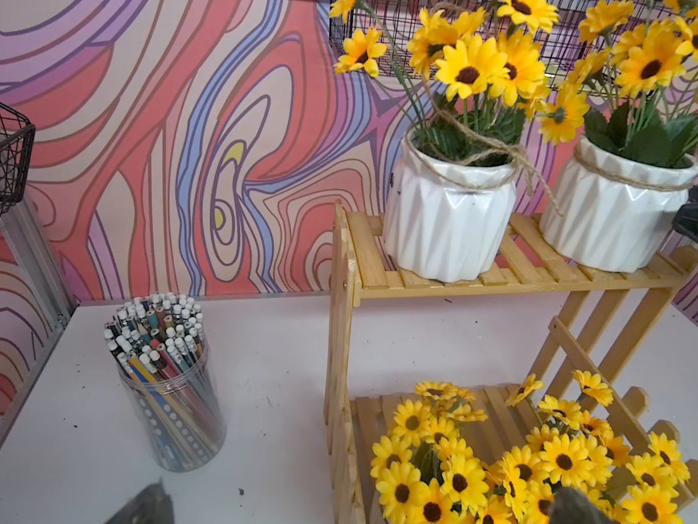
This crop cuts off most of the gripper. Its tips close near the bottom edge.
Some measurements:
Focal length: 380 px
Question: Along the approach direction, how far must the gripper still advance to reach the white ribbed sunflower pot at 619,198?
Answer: 22 cm

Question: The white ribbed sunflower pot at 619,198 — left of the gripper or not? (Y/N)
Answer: N

